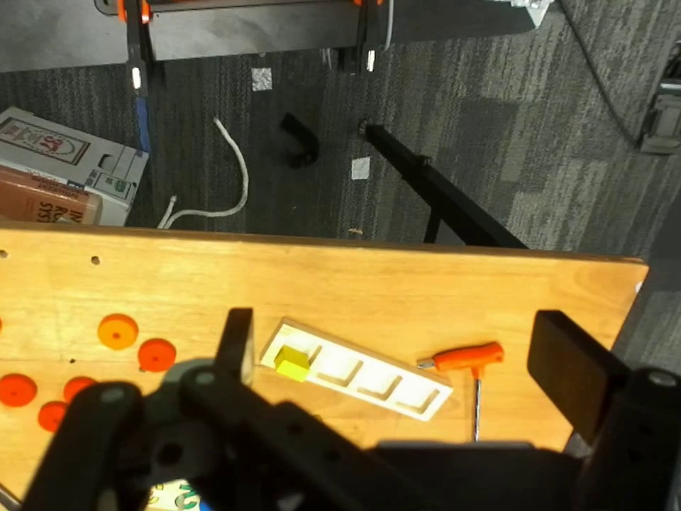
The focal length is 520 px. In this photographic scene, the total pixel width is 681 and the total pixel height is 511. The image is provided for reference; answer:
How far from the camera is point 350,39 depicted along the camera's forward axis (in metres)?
0.549

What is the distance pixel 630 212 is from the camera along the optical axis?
5.342ft

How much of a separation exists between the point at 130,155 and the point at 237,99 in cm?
29.3

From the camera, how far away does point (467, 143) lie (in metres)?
1.435

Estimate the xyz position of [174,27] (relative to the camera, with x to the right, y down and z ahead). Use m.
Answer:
(-0.167, -0.230, 0.514)

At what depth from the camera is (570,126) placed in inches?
57.80

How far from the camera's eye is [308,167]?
138.0cm

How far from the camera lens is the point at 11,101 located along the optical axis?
1.181 meters

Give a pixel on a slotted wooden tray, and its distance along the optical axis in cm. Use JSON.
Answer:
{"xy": [366, 372], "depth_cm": 57.0}

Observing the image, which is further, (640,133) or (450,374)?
(640,133)

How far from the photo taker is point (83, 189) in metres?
0.992

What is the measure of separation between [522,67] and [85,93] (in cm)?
108.4

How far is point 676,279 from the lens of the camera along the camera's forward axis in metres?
1.774

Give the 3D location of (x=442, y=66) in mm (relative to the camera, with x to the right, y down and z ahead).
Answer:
(251, -472, 1329)

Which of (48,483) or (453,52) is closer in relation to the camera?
(48,483)

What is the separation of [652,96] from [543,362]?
1586 millimetres

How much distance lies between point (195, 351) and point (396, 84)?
1001 millimetres

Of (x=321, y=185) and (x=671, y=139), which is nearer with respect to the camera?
(x=321, y=185)
